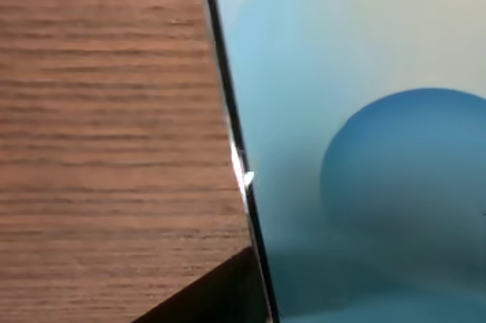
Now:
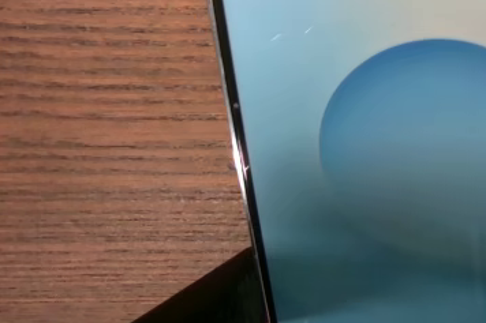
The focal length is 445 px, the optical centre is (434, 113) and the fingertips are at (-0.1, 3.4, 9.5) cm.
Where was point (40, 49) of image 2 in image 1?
[46, 104]
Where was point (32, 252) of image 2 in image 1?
[40, 288]
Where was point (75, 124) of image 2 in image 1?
[79, 171]
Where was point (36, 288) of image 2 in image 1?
[43, 320]
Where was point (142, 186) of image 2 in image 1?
[143, 225]
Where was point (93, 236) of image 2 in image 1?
[97, 272]
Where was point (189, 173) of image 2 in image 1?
[186, 214]
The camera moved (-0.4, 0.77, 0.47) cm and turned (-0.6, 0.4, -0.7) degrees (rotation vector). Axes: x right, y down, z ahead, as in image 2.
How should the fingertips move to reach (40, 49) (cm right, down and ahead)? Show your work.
Match in image 1: (46, 104)
Lens distortion: small
Without the rotation = (46, 104) rotated by (0.6, -0.4, 0.7) degrees = (41, 94)
Shift in y = 94 - 49 = 45 px
Pixels from centre = 94 - 113 = -19 px
Depth = (focal length × move down - pixels from centre × move ahead) / shift = (445 × 0.77 - (-19) × 0.47) / 45 = (342.65 - (-8.93)) / 45 = 351.58 / 45 = 7.8 cm
Right of the camera = (x - centre x) × depth / focal length = (40 - 434) × 7.8 / 445 = -6.9 cm
Down from the camera = (y - centre y) × depth / focal length = (49 - 113) × 7.8 / 445 = -1.1 cm
From the fingertips = (right, down, depth) - fingertips = (-6.9, -1.1, 7.8) - (-0.1, 3.4, 9.5) = (-6.8, -4.5, -1.7) cm
Between the fingers? no
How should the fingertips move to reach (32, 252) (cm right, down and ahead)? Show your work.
Match in image 1: (40, 288)
Lens distortion: small
Without the rotation = (40, 288) rotated by (0.6, -0.4, 0.7) degrees = (34, 279)
Shift in y = 279 - 252 = 27 px
Pixels from centre = 279 - 113 = 166 px
Depth = (focal length × move down - pixels from centre × move ahead) / shift = (445 × 0.77 - 166 × 0.47) / 27 = (342.65 - 78.02) / 27 = 264.63 / 27 = 9.8 cm
Right of the camera = (x - centre x) × depth / focal length = (32 - 434) × 9.8 / 445 = -8.9 cm
Down from the camera = (y - centre y) × depth / focal length = (252 - 113) × 9.8 / 445 = 3.1 cm
From the fingertips = (right, down, depth) - fingertips = (-8.9, 3.1, 9.8) - (-0.1, 3.4, 9.5) = (-8.8, -0.3, 0.3) cm
Between the fingers? no
